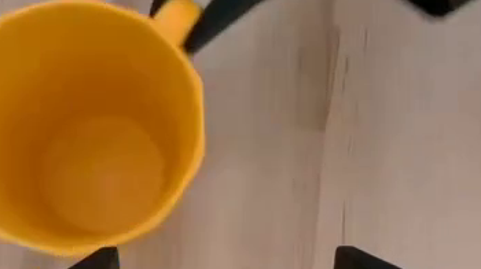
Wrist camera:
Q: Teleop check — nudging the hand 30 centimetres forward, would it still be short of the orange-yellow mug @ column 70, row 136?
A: no
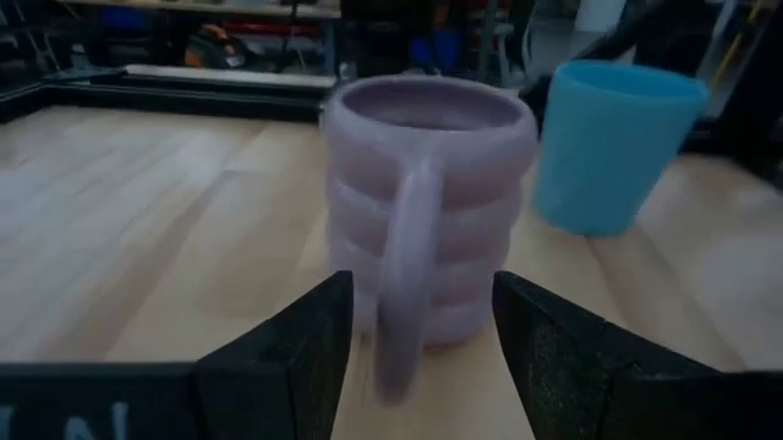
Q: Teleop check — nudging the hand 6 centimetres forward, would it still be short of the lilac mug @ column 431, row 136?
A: no
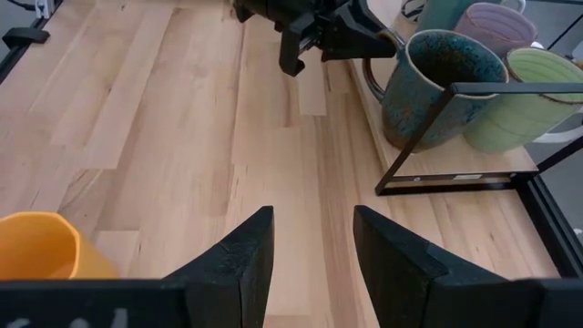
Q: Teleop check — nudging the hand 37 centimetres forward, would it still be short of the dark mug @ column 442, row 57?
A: no
